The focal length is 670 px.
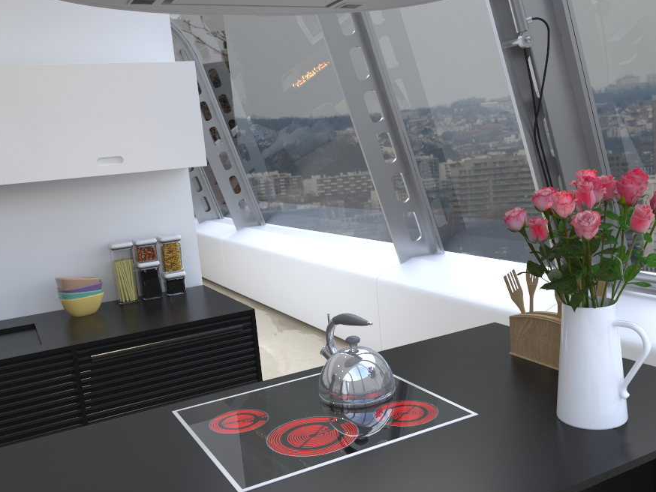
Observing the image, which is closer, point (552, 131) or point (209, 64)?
point (552, 131)

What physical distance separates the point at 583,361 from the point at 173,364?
6.27 feet

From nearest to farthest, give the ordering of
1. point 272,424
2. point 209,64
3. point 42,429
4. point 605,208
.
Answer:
point 605,208 → point 272,424 → point 42,429 → point 209,64

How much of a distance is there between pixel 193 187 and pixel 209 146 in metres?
1.62

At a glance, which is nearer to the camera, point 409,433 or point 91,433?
point 409,433

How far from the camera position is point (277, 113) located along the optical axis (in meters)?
6.21

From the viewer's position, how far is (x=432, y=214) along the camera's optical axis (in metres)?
4.69

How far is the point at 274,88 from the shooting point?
603 cm

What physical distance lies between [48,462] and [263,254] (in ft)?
16.3

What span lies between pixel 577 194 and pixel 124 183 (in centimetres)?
267

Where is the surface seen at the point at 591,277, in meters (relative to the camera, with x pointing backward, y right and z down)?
(-1.39, 0.56, 0.07)

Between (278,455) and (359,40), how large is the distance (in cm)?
343

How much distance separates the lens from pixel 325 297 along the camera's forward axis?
5.44m

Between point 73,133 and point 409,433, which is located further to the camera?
point 73,133

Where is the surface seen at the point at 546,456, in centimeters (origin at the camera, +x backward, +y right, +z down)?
(-142, 47, 45)

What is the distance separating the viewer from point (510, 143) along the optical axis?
146 inches

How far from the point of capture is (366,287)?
4798 millimetres

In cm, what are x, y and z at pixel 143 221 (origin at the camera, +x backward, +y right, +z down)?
(-361, -99, -13)

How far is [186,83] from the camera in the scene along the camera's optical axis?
3309 mm

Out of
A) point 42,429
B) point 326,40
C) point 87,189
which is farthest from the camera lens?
point 326,40

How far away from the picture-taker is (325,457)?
4.94ft

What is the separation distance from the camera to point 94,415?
2782mm

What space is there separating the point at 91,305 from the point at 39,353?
0.60 metres
